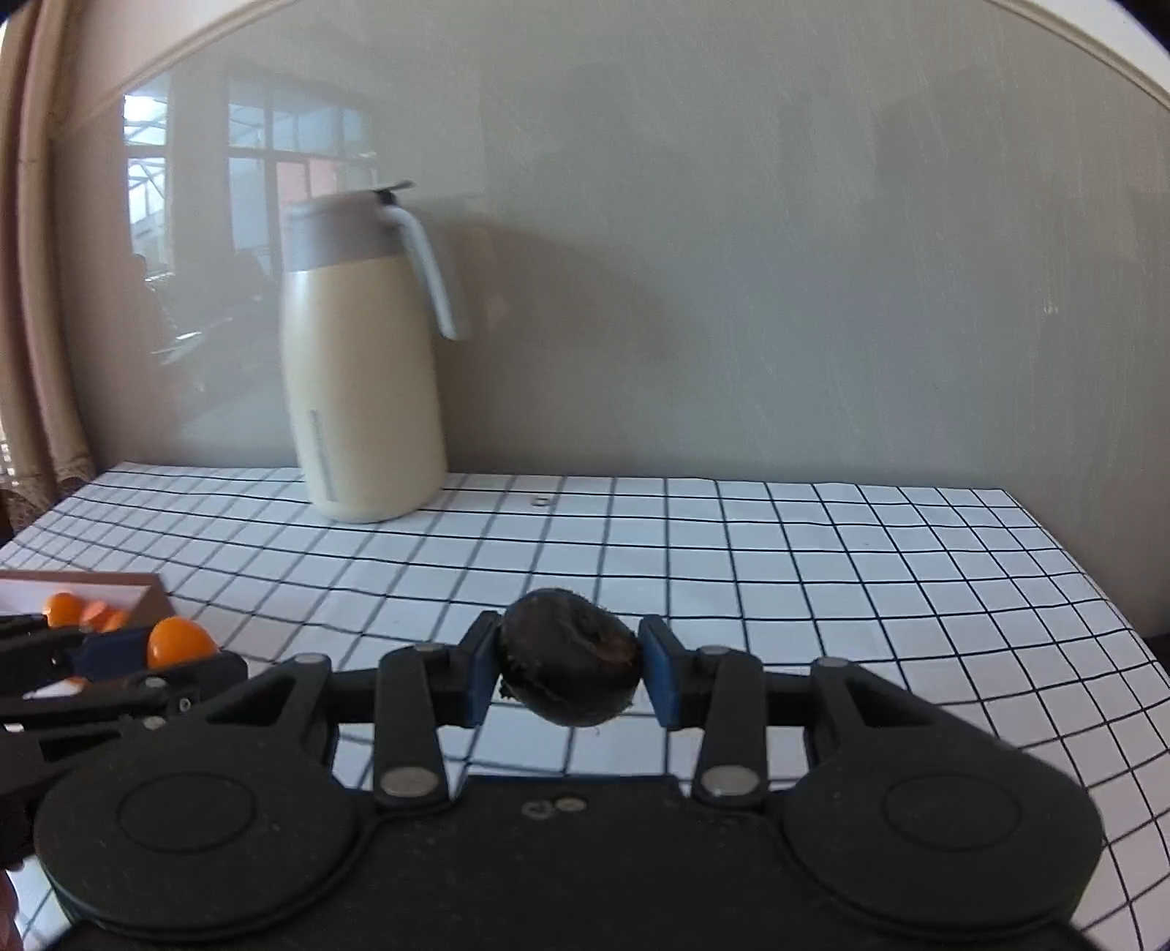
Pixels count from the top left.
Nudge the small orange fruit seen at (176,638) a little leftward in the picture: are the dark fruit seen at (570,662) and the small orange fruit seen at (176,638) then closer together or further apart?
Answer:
Further apart
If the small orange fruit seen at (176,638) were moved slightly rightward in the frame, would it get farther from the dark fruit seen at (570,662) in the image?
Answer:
No
